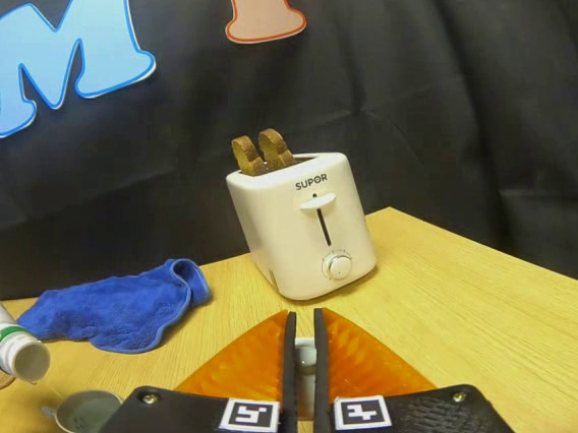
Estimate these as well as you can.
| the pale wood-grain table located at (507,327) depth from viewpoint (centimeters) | 19.1 |
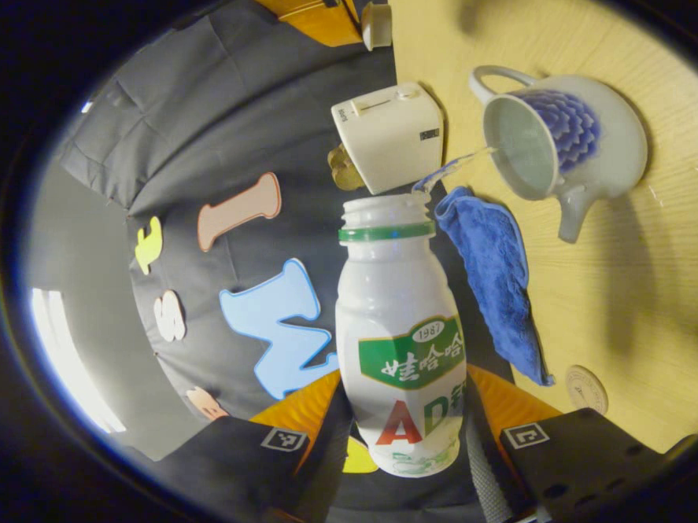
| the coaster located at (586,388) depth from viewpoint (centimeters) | 15.0 |
